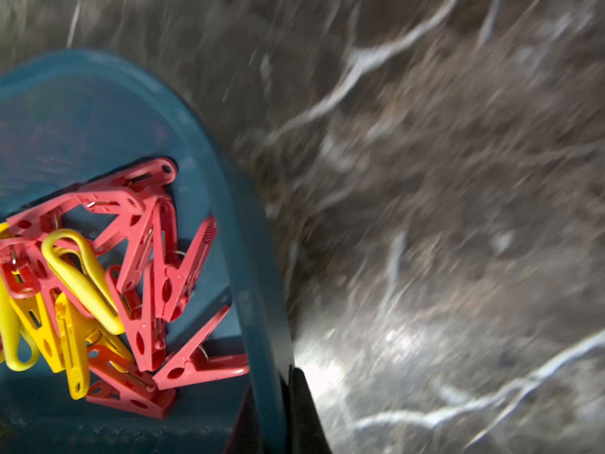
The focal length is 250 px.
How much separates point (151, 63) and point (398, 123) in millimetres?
136

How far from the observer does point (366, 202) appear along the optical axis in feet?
0.439

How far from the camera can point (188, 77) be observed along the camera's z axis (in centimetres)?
13.6

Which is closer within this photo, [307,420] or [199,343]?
[307,420]

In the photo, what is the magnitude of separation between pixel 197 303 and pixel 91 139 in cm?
8.8

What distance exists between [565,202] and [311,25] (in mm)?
139

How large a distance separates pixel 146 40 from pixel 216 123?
6.0 centimetres

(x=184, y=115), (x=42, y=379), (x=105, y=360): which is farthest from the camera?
(x=42, y=379)

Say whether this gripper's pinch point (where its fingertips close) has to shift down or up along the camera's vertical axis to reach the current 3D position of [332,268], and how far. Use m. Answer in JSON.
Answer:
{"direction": "up", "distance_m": 0.032}

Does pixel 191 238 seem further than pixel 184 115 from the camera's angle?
Yes

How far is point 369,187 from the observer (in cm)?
13.3

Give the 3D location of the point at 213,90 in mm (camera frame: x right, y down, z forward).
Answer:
(-49, -69, 135)

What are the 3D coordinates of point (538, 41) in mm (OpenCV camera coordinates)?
(99, -73, 122)

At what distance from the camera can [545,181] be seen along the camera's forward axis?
0.415 feet

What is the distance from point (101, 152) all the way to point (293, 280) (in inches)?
4.53

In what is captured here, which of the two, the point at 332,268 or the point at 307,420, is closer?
the point at 307,420

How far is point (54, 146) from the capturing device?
10.4cm

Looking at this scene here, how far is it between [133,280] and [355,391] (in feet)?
0.432

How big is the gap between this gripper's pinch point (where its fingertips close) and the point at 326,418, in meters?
0.076

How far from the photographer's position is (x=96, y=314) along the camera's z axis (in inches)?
4.63

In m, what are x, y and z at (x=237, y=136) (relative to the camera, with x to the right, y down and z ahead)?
(-0.036, -0.046, 0.136)

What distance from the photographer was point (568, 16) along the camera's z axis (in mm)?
121

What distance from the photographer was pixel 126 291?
0.121m

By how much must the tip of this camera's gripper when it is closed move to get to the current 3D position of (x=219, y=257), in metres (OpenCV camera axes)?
(-0.034, -0.038, 0.035)

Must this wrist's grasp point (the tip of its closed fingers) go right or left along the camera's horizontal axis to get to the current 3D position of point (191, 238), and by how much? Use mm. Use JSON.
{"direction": "left", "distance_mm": 49}

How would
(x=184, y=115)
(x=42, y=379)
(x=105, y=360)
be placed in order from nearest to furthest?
(x=184, y=115) < (x=105, y=360) < (x=42, y=379)

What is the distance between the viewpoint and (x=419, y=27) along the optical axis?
0.125 m
